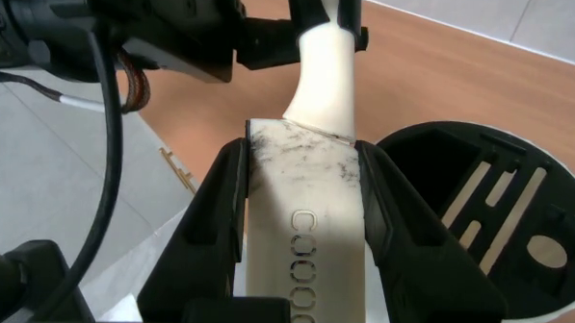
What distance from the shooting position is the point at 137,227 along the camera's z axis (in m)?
1.288

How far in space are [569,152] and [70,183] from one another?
123.6cm

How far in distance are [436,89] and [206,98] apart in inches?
17.49

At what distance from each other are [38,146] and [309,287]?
1068 mm

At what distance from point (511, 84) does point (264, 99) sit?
0.441 m

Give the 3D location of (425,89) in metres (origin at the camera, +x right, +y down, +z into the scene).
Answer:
(0.248, -0.130, 0.573)

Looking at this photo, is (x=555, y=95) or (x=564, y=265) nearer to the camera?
(x=564, y=265)

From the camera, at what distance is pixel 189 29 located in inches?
6.98

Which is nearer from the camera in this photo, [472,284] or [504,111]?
[472,284]

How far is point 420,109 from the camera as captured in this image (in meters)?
0.546

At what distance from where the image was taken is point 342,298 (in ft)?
0.359

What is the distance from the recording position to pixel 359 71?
0.629 m

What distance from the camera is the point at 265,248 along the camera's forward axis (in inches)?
4.47

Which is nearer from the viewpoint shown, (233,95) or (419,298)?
(419,298)

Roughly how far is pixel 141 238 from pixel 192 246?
1428mm

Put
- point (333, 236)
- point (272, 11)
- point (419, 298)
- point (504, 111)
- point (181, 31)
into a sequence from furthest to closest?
point (272, 11) → point (504, 111) → point (181, 31) → point (333, 236) → point (419, 298)

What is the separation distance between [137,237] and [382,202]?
1425 millimetres

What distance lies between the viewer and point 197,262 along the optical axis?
2.96 inches

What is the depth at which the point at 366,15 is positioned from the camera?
0.759 metres

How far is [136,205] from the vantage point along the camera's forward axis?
122.7cm

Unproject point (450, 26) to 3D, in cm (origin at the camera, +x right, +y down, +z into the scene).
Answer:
(35.1, -29.3, 68.3)

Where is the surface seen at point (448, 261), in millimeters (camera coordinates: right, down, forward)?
(39, 24, 77)

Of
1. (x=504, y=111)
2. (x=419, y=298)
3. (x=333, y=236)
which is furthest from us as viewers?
(x=504, y=111)
